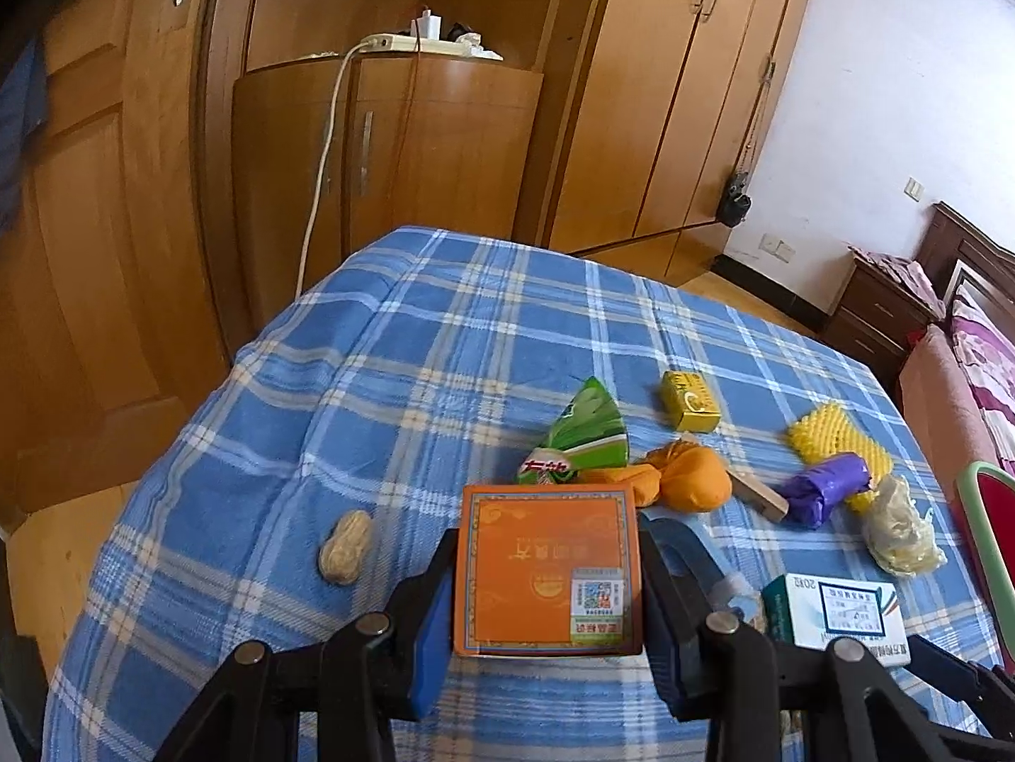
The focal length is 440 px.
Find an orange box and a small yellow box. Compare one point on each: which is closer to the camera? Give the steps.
Orange box: pixel (549, 569), depth ≈ 9.7 cm
Small yellow box: pixel (690, 406), depth ≈ 24.8 cm
Comparison: 9.7 < 24.8
Closer: orange box
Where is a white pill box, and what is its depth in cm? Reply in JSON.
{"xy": [812, 611], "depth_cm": 15.7}
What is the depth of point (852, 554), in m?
0.212
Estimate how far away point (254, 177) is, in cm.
61.2
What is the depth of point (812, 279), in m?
1.833
